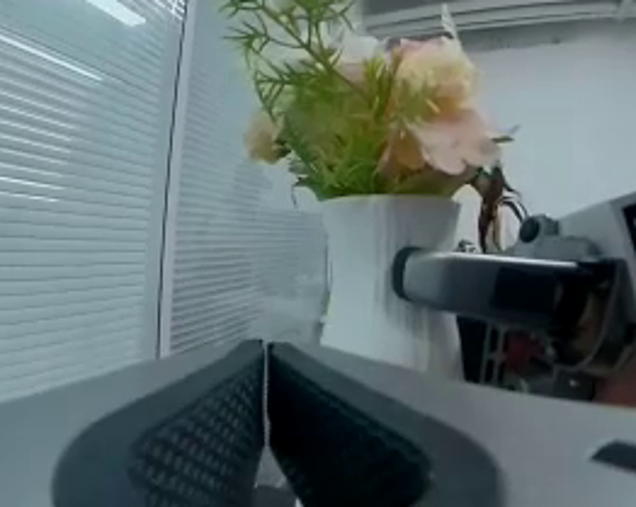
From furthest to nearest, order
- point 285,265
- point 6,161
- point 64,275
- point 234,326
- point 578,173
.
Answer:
point 578,173 → point 285,265 → point 234,326 → point 64,275 → point 6,161

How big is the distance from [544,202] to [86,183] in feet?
9.441

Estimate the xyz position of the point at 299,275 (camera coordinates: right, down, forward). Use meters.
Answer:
(-0.071, 0.088, 1.471)

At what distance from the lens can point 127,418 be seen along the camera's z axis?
6.9 cm

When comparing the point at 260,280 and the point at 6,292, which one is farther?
the point at 260,280

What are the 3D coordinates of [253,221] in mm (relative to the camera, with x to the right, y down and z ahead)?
(-197, -94, 1113)

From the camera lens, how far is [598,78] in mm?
2335

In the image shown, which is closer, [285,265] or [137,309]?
[137,309]

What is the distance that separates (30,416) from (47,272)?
1.940ft

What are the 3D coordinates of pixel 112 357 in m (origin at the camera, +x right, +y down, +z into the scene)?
(-0.395, 0.224, 0.668)

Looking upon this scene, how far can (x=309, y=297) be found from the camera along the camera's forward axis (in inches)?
62.46

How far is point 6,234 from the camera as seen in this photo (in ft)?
1.437

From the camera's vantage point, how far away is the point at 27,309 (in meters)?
0.489

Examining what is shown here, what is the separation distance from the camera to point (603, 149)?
2.385m

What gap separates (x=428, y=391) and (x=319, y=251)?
1.582 metres

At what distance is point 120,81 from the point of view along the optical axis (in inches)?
23.28

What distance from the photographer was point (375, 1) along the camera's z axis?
244.5cm

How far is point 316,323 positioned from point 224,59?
46.81 inches

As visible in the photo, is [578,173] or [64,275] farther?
[578,173]

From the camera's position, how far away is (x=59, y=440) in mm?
64

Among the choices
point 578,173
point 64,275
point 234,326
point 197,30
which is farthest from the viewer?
point 578,173

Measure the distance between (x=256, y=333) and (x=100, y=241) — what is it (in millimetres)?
656

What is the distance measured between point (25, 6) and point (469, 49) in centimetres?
306.2
